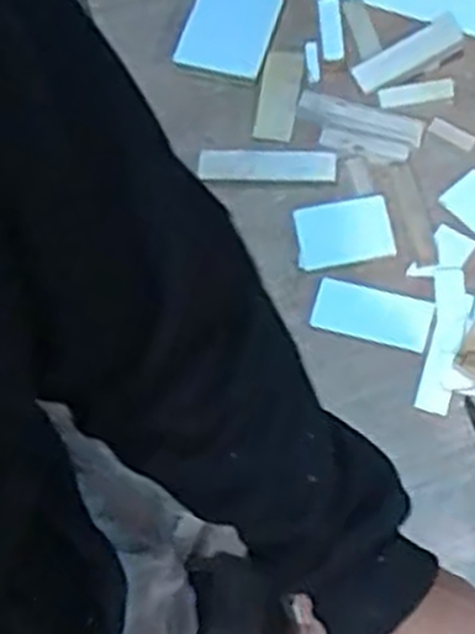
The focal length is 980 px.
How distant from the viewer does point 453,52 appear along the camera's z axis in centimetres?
86.6

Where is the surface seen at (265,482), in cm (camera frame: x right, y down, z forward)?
(1.5, 8.5, 49.7)

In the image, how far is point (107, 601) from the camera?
51.3cm

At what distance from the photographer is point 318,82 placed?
2.839ft

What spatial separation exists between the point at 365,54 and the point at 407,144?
0.110 metres

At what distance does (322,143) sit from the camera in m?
0.835

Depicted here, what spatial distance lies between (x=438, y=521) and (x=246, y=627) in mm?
785

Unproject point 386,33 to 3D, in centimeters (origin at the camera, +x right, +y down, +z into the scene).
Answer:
(13.5, -25.1, 90.1)

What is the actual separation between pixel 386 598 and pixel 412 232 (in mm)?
354

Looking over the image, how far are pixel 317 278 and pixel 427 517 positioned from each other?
0.686 feet

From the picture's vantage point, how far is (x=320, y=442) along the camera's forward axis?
51.7cm

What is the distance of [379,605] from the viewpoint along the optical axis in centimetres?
51.7

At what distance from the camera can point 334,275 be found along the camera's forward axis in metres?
0.789

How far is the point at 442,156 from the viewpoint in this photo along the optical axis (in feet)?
2.687

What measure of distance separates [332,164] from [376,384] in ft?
0.646

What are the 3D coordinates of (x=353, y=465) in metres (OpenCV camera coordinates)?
(0.064, 0.082, 0.531)

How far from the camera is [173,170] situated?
426 mm
